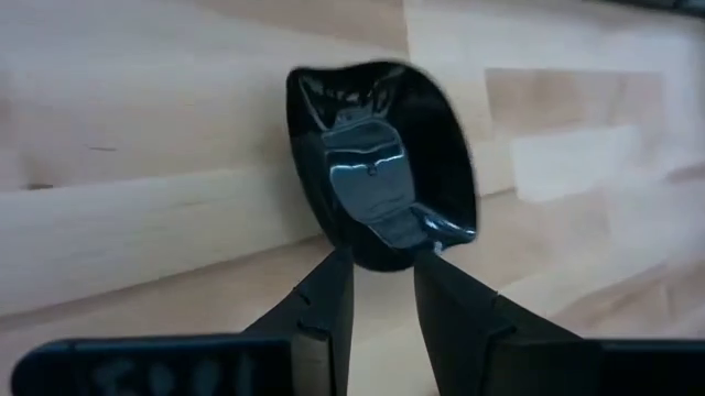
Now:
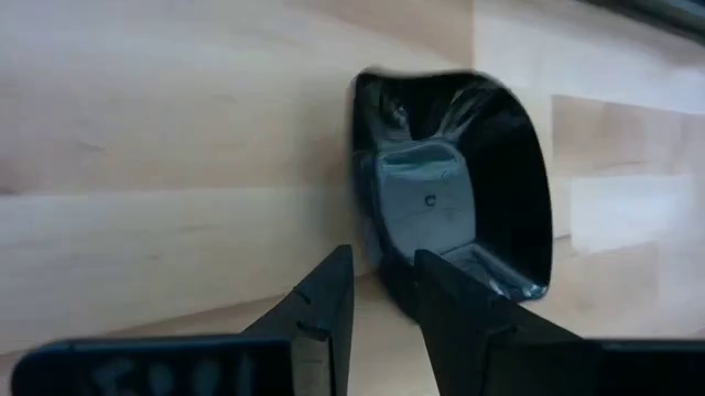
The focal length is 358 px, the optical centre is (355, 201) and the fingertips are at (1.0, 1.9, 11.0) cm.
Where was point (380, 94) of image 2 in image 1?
[313, 85]
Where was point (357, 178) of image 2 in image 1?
[298, 157]
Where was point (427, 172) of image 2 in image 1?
[366, 146]
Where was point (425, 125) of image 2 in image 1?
[358, 108]
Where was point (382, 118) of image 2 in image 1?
[316, 105]
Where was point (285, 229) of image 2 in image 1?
[256, 200]
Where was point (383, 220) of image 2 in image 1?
[332, 189]
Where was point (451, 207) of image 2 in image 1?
[390, 175]
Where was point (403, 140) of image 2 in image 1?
[340, 121]
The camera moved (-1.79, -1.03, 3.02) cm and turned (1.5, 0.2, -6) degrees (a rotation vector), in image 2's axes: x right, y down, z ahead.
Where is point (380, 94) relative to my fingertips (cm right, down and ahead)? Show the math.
Match in image 1: (313, 85)
Lens distortion: small
Corrected for the turn = (313, 85) rotated by (-1.5, -0.2, 6) degrees = (324, 91)
Shift in x = 324 − 380 = -56 px
Pixels from centre = 324 − 355 = -31 px
Depth = (focal length × move right − pixels from centre × move ahead) ÷ shift = (358 × (-1.79) − (-31) × 3.02) ÷ (-56) = (-640.82 − (-93.62)) ÷ (-56) = -547.2 ÷ (-56) = 9.8 cm
Right of the camera = (x − centre x) × depth ÷ focal length = (380 − 355) × 9.8 ÷ 358 = 0.7 cm
Down from the camera = (y − centre y) × depth ÷ focal length = (94 − 201) × 9.8 ÷ 358 = -2.9 cm
From the fingertips = (right, down, depth) − fingertips = (0.7, -2.9, 9.8) − (1.0, 1.9, 11.0) = (-0.3, -4.8, -1.2) cm
Between the fingers? no
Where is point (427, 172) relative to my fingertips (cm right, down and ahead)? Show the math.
Match in image 1: (366, 146)
Lens distortion: small
Corrected for the turn = (366, 146) rotated by (-1.5, -0.2, 6) degrees = (370, 157)
Shift in x = 370 − 427 = -57 px
Pixels from centre = 370 − 355 = 15 px
Depth = (focal length × move right − pixels from centre × move ahead) ÷ shift = (358 × (-1.79) − 15 × 3.02) ÷ (-57) = (-640.82 − 45.3) ÷ (-57) = -686.12 ÷ (-57) = 12.0 cm
Right of the camera = (x − centre x) × depth ÷ focal length = (427 − 355) × 12.0 ÷ 358 = 2.4 cm
Down from the camera = (y − centre y) × depth ÷ focal length = (172 − 201) × 12.0 ÷ 358 = -1.0 cm
From the fingertips = (right, down, depth) − fingertips = (2.4, -1.0, 12.0) − (1.0, 1.9, 11.0) = (1.4, -2.9, 1.0) cm
Between the fingers? no
